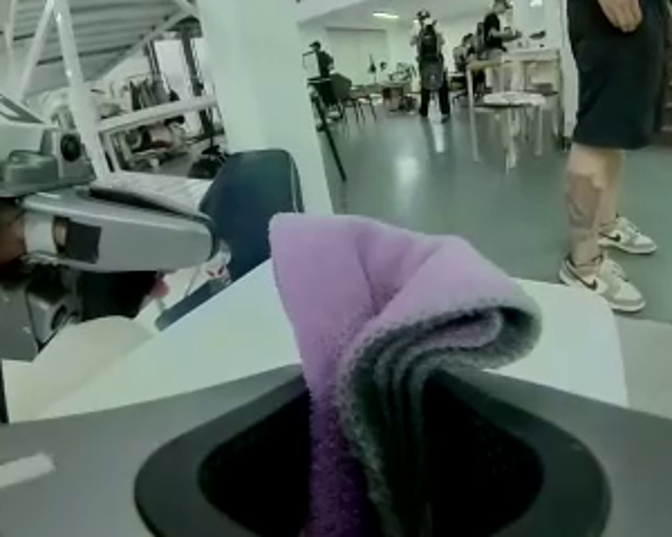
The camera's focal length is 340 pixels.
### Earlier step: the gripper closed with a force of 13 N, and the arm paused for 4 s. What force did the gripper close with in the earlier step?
13 N

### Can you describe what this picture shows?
A purple and grey cloth is bunched up at the gripper above a white table, with a person in dark shorts standing nearby and more people in the room behind.

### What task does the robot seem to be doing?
handling a cloth

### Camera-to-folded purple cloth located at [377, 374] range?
0.091 m

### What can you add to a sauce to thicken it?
a cornstarch slurry

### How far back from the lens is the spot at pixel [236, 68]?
0.955 m

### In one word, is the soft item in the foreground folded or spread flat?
folded

